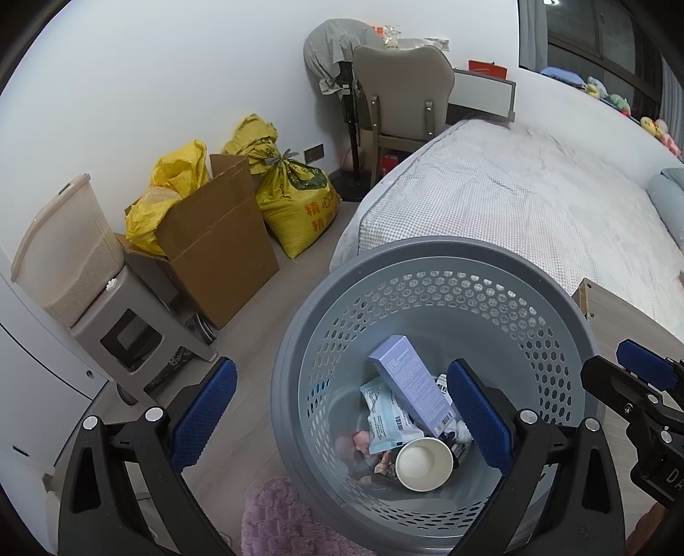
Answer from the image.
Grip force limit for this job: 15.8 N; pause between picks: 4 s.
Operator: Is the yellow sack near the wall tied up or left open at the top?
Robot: Tied up
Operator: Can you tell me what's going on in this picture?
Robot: A robot or hand-held gripper is over a grey basket holding a few small items, in a bedroom with a bed, a chair, yellow bags and a cardboard box.
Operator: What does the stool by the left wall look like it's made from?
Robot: It appears to be made of grey plastic.
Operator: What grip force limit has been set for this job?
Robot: 15.8 N
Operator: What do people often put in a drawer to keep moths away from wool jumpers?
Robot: Cedar or lavender
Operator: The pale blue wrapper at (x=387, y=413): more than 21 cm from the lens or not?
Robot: yes
